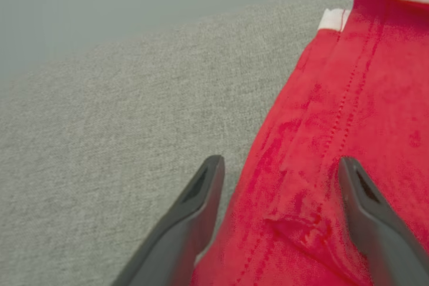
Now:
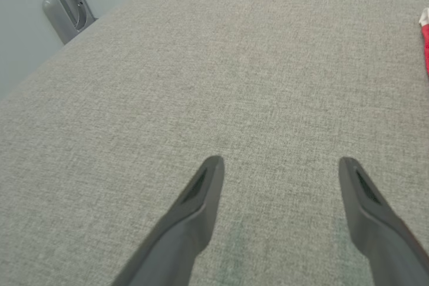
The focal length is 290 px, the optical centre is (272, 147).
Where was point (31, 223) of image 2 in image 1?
out of view
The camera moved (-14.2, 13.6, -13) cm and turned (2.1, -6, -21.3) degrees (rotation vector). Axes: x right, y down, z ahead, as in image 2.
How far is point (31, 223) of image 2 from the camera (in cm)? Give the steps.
Same point in image 1: out of view, so can't triangulate
Estimated depth ≈ 14.0 cm
